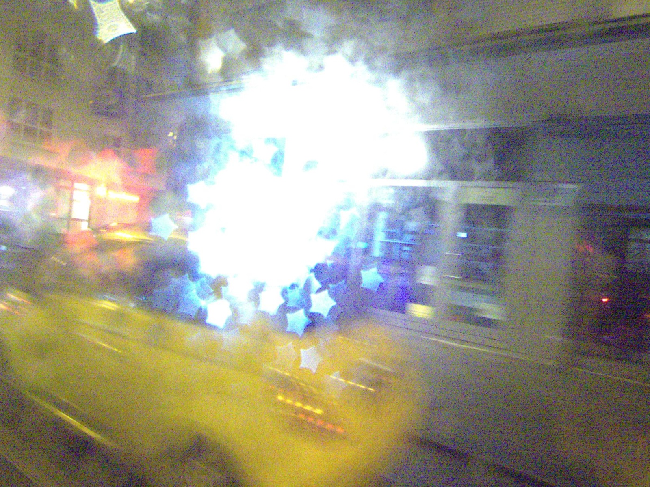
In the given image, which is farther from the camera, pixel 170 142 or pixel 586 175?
pixel 170 142

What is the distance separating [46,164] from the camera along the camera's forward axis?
18.4 metres

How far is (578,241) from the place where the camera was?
5625 mm

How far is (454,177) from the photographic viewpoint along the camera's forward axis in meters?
6.50

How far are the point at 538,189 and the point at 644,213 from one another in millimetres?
1405

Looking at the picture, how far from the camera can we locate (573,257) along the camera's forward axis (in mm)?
5653

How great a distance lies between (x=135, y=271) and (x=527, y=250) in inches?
216

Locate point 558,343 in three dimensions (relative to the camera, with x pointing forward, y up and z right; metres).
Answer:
(5.61, -1.35, 3.26)

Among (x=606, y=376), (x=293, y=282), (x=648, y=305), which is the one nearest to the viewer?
(x=293, y=282)

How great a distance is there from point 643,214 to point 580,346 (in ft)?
6.53

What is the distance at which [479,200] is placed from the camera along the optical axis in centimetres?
633

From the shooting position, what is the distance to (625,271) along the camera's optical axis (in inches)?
534

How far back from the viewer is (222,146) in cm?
907

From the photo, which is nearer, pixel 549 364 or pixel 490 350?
pixel 549 364

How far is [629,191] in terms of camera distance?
538cm

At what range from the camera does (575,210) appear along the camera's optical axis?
18.7 feet

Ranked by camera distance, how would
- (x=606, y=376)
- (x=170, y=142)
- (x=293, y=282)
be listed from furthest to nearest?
(x=170, y=142)
(x=606, y=376)
(x=293, y=282)

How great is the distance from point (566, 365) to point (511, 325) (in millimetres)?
860

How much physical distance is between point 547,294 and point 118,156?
6.41m

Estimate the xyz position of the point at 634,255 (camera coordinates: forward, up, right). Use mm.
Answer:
(12045, -355, 9203)

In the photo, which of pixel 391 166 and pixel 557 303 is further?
pixel 391 166

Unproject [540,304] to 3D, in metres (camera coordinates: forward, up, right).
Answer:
(5.84, -0.86, 3.12)

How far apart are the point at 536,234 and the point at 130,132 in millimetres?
6036
